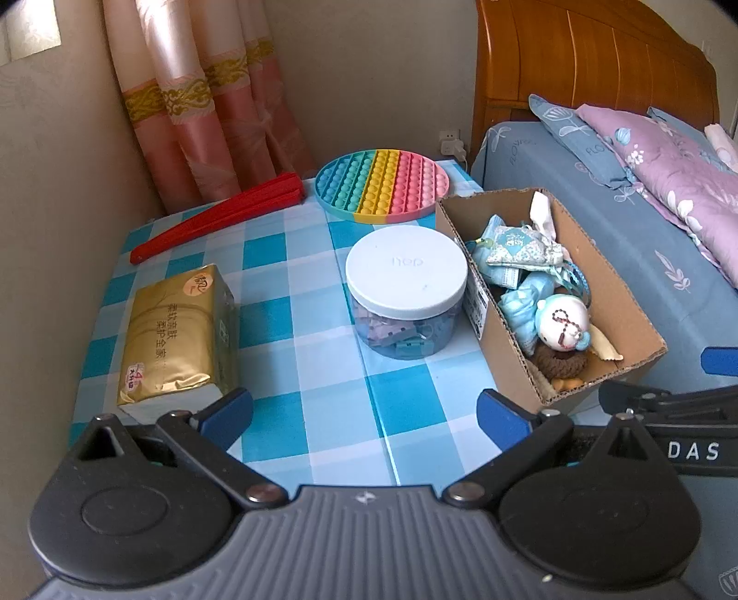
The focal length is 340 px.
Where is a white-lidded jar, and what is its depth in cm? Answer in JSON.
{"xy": [406, 273], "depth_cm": 26.6}
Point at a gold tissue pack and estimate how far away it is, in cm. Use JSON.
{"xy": [180, 353], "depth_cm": 24.1}
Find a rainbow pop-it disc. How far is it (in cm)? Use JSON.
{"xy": [370, 186], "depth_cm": 46.6}
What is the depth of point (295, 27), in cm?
77.4
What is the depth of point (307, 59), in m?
0.867
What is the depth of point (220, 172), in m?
0.526
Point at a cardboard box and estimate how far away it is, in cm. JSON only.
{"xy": [462, 219], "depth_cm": 35.3}
